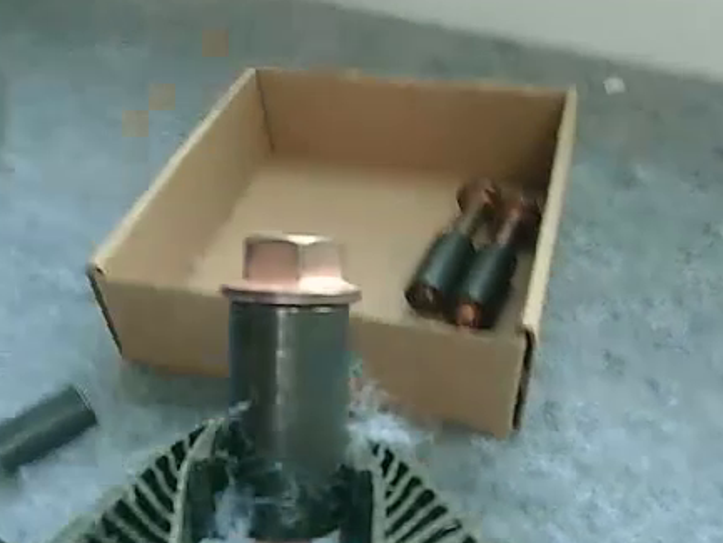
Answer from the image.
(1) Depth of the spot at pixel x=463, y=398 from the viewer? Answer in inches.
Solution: 10 inches.
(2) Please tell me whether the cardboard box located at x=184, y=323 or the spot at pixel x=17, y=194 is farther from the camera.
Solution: The spot at pixel x=17, y=194 is more distant.
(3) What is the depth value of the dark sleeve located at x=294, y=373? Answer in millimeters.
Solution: I'd estimate 106 millimeters.
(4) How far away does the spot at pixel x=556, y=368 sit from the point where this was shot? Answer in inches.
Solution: 11 inches or so.
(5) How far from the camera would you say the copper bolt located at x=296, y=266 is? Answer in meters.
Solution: Estimated at 0.11 meters.
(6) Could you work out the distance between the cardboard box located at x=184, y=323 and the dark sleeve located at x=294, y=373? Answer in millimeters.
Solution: About 162 millimeters apart.
